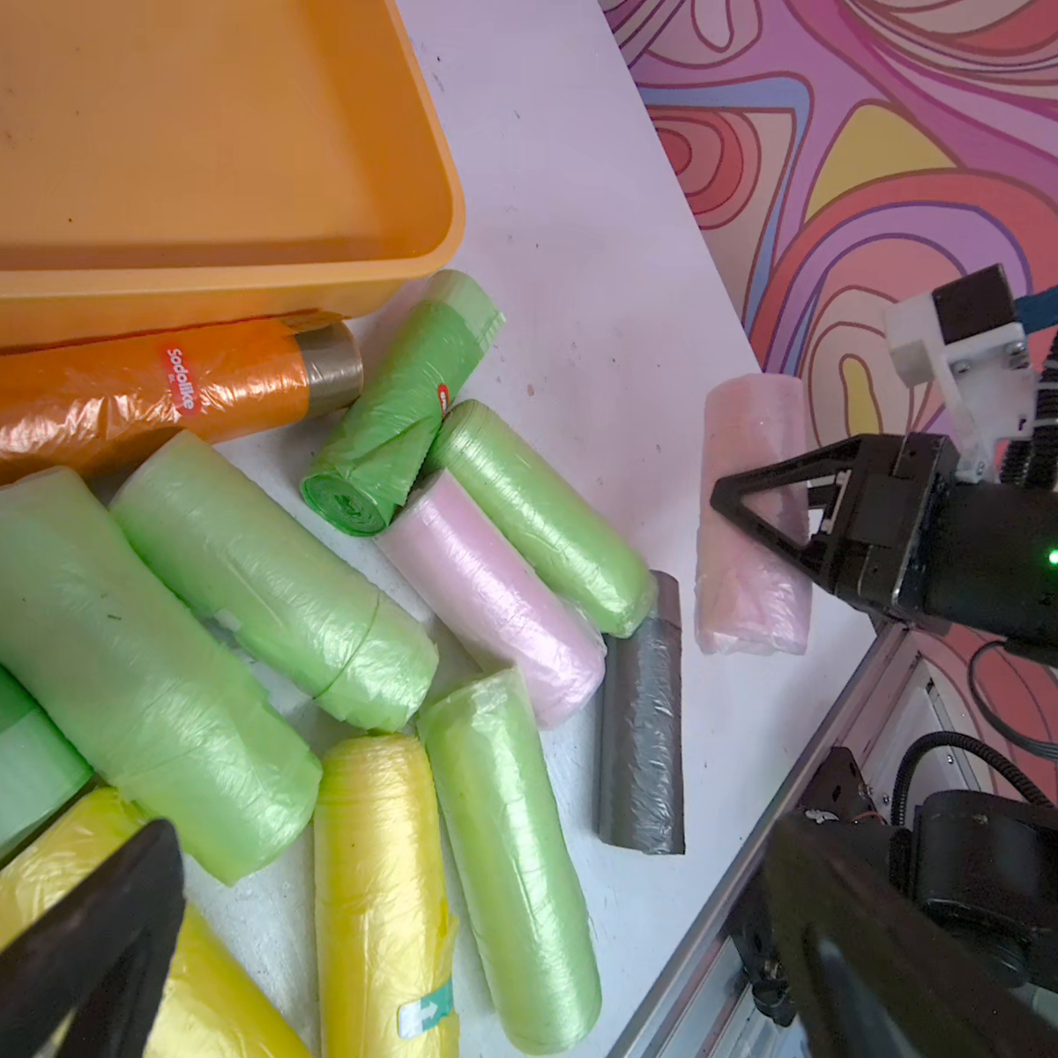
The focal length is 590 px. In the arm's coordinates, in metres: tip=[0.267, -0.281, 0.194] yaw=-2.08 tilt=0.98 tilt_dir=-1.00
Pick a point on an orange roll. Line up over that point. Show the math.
Orange roll: pixel (131, 394)
Spot straight below the gripper: (242, 804)
Error right in the image ≈ -0.054 m
Error up in the image ≈ 0.130 m
Image right, in the arm's axes = (cos(yaw), sin(yaw)) = (cos(-2.08), sin(-2.08)) = (-0.487, -0.873)
Image up, in the arm's axes = (-sin(yaw), cos(yaw)) = (0.873, -0.487)
Move = error right × image right + error up × image up = -0.054 × (-0.487, -0.873) + 0.130 × (0.873, -0.487) = (0.140, -0.016) m
Target = tip + move = (0.267, -0.281) + (0.140, -0.016) = (0.407, -0.297) m
Distance to move = √(0.140² + (-0.016)²) = 0.141 m
Lined up before the move (within 0.02 m)? 0.141 ≥ 0.02, so no
